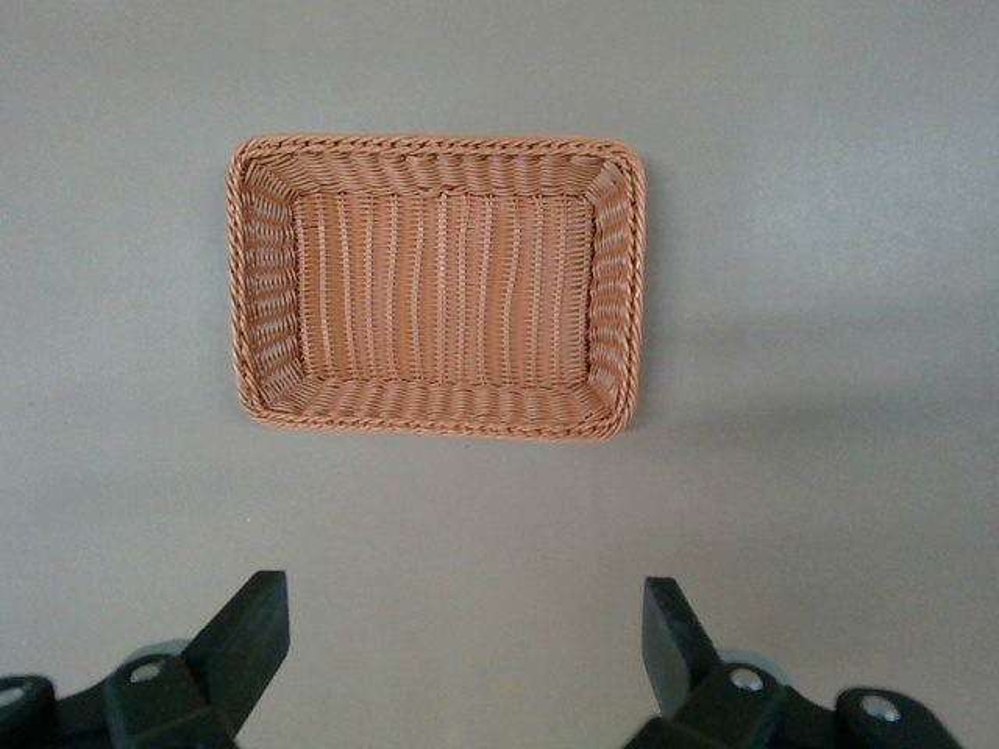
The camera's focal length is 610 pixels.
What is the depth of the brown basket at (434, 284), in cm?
51.1
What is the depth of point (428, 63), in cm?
53.1
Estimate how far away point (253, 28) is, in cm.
53.6
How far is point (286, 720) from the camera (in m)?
0.634
